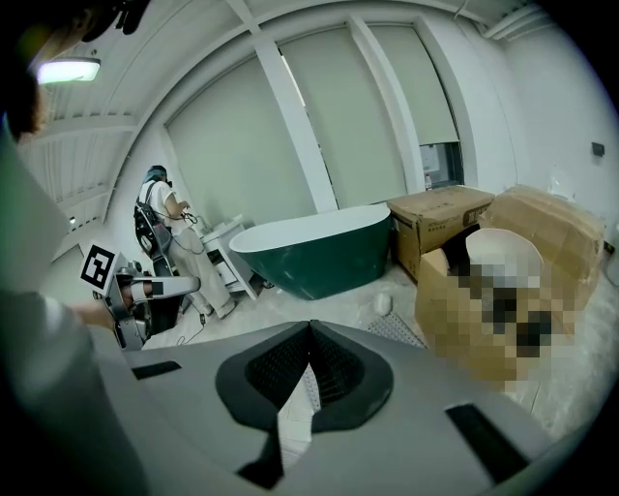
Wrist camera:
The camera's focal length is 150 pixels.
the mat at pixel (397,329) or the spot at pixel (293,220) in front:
The mat at pixel (397,329)
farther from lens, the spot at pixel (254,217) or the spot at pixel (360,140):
The spot at pixel (254,217)
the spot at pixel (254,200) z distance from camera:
1.57 m
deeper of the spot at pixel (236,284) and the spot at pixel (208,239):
The spot at pixel (236,284)
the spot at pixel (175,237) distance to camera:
0.91 m
